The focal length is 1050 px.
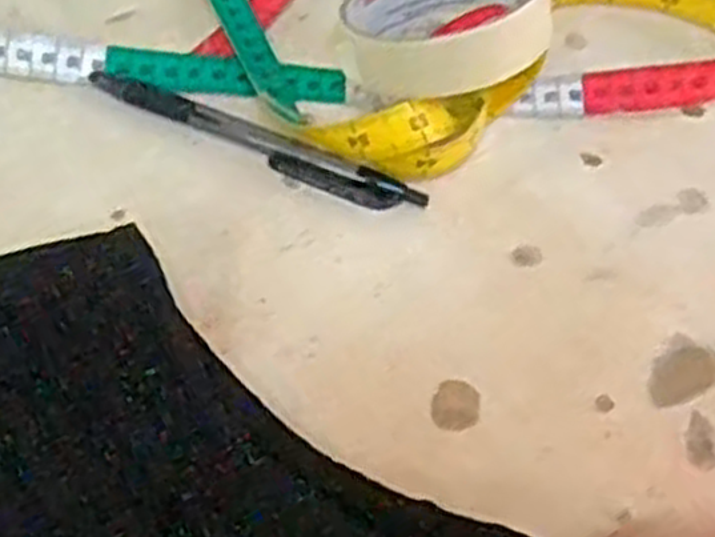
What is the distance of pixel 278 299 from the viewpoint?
37.8cm

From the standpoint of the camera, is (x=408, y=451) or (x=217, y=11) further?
(x=217, y=11)

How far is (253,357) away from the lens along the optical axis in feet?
1.195

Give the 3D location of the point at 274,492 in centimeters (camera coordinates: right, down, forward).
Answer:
(-2.8, 7.6, 35.6)

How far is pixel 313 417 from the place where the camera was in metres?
0.355

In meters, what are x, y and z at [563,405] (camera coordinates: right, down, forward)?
(0.072, 0.048, 0.371)

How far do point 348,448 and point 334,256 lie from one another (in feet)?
0.251

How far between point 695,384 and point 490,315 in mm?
75

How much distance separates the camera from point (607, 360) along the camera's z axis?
0.382 meters

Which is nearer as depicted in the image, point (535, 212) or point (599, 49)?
point (535, 212)

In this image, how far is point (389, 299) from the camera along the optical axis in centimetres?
38.4

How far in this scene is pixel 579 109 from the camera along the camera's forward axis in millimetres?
436

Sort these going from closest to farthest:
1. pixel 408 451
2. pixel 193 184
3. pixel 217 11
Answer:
pixel 408 451
pixel 193 184
pixel 217 11

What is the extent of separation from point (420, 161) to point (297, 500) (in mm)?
135

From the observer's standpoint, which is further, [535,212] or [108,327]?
[535,212]

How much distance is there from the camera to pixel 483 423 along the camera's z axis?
36.3cm

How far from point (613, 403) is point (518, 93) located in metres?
0.139

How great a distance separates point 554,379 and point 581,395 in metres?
0.011

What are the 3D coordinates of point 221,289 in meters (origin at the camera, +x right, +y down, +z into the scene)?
(-0.049, 0.008, 0.376)

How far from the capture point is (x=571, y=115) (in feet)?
1.431

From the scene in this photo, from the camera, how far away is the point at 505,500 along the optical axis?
1.137 feet

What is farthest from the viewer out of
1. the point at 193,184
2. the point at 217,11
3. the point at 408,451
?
the point at 217,11

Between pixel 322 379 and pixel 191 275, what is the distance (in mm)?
62
